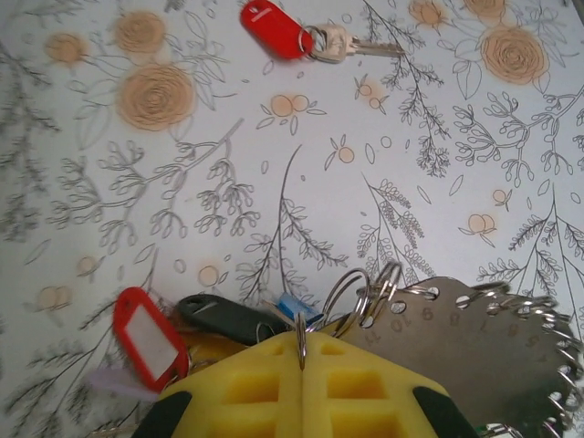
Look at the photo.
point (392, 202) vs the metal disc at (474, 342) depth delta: 6.8cm
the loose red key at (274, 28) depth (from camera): 19.4cm
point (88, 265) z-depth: 15.9cm
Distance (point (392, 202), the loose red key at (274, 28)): 11.4cm
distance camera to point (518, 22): 21.1cm
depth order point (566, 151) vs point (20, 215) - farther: Point (566, 151)
